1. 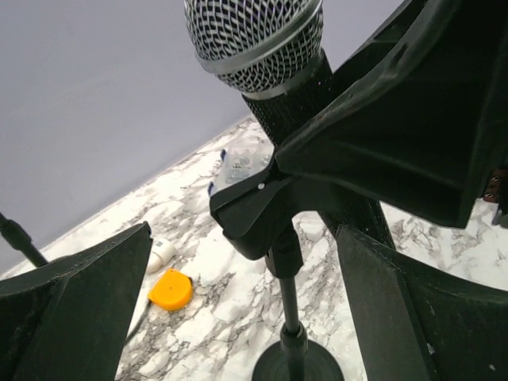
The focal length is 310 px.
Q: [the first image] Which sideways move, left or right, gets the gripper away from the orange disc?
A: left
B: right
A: B
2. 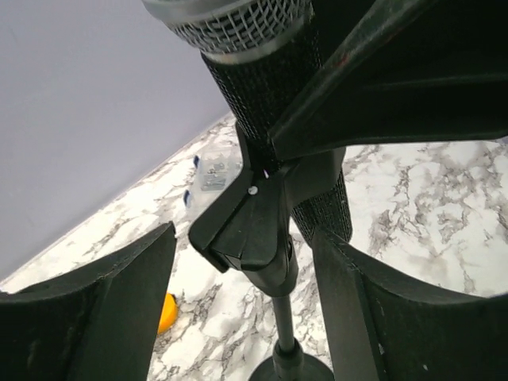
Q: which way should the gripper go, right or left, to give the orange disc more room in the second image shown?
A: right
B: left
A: A
